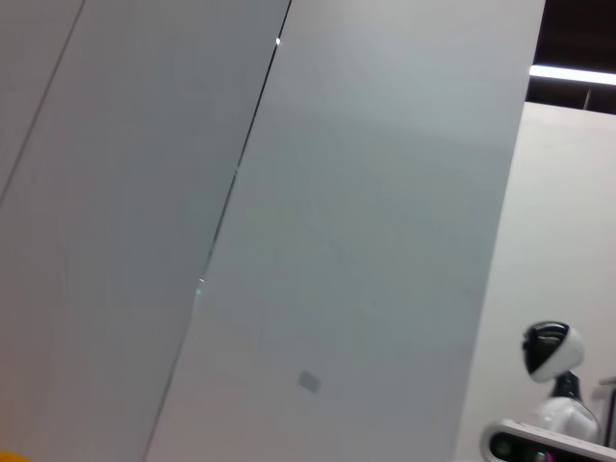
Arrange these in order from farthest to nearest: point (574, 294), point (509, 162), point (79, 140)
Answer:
point (574, 294) > point (509, 162) > point (79, 140)

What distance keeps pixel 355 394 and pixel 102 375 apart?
325mm

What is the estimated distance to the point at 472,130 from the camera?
866mm

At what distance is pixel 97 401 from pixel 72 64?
0.387 meters

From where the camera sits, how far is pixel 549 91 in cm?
386.4

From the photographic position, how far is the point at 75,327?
63.1cm

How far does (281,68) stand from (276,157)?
6.07 inches

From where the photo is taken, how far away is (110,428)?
0.737 metres

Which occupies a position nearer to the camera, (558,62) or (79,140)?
(79,140)

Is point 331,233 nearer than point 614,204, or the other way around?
point 331,233

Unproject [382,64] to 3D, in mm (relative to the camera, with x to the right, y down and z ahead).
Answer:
(127, -265, 922)

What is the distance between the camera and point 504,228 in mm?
2618

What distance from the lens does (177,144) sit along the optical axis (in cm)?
74.7

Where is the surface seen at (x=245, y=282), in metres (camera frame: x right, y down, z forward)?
(-0.082, 0.072, 0.865)

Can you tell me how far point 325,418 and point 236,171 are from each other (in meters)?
0.391

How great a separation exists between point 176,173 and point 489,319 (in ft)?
6.746

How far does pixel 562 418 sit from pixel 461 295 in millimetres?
1258

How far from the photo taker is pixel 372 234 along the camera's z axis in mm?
849

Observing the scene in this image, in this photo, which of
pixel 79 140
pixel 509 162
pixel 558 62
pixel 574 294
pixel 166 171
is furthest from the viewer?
pixel 558 62

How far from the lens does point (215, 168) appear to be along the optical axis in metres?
0.853

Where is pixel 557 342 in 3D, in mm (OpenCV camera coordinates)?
(873, 371, 2017)

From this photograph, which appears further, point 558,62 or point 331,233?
point 558,62

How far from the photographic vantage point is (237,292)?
2.836 feet
